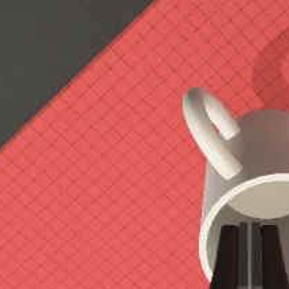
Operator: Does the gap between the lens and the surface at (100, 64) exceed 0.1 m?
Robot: Yes.
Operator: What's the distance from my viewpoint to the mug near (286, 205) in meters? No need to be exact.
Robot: 0.31
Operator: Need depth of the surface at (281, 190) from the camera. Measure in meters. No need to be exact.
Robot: 0.31
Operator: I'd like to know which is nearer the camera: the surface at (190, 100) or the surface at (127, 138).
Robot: surface at (190, 100)
